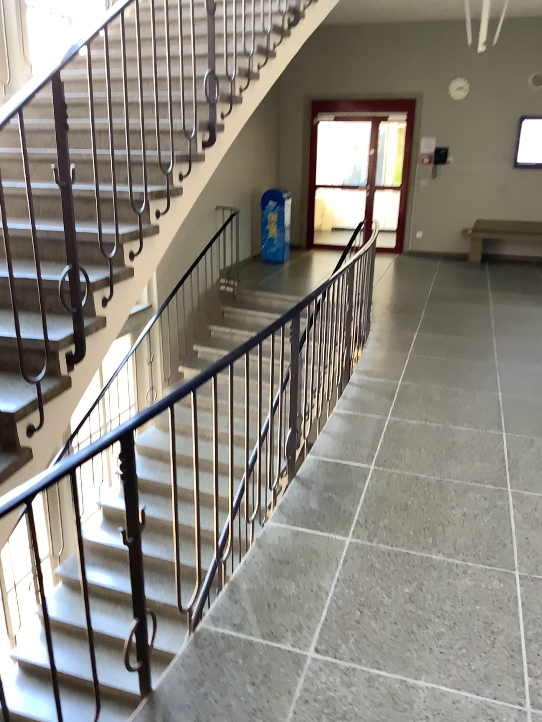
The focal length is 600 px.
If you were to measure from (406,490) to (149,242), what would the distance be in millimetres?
1776

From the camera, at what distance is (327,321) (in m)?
3.47

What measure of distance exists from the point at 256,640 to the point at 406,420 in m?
2.06

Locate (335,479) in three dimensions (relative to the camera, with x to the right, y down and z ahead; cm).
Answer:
(34, 66, 312)

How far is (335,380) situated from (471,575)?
157 centimetres

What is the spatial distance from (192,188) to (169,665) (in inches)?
91.4

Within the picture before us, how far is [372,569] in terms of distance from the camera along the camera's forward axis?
2441 millimetres

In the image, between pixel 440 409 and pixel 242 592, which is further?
pixel 440 409

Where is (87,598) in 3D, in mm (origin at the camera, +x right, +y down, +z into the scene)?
(-555, 746, 1828)

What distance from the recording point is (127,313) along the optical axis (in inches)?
109

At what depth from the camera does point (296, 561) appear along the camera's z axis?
8.17 feet

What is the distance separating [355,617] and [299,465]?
3.71 ft

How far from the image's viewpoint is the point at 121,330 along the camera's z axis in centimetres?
272

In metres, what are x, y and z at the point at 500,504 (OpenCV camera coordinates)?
(1.10, 0.73, 2.89)

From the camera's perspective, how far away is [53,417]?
2246mm

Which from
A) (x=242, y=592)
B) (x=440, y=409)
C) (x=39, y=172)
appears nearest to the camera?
(x=242, y=592)

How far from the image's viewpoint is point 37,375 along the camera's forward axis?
6.77 ft

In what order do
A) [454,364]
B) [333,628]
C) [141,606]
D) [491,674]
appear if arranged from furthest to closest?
1. [454,364]
2. [333,628]
3. [491,674]
4. [141,606]

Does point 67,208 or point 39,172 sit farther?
point 39,172

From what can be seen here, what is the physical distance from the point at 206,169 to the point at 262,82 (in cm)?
108

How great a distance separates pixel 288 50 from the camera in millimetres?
4422

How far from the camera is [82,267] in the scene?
2508 mm
